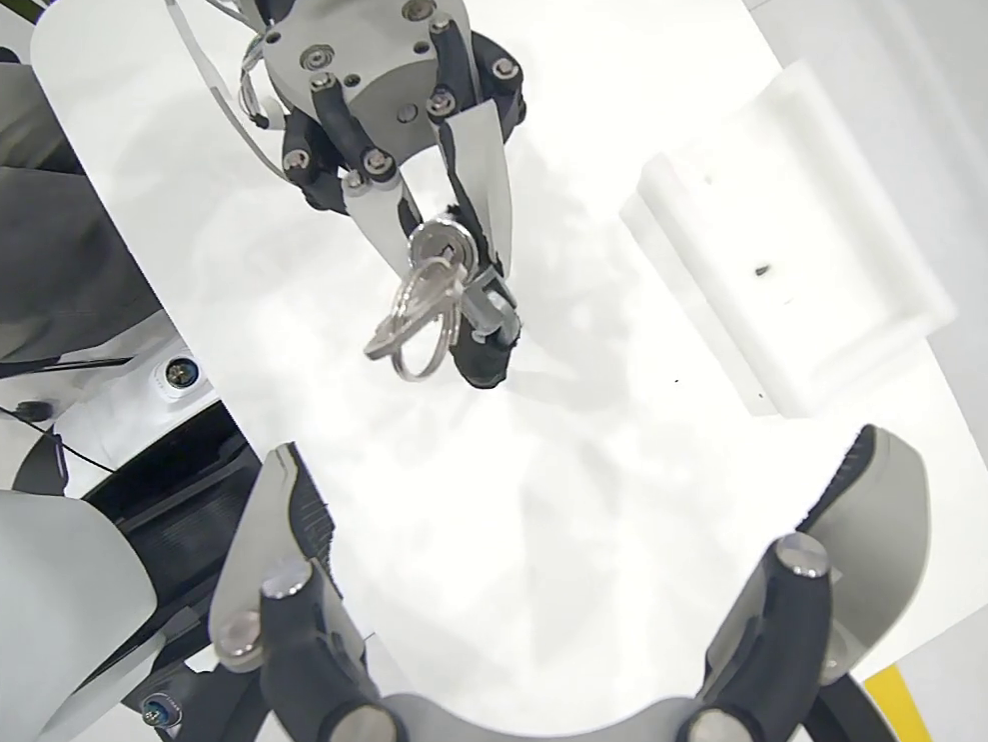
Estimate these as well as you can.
Along the camera's viewing axis, the bench at x=637, y=60 is 41.4cm out.
The physical width of the white tray at x=818, y=241 comes out to 19.9cm.
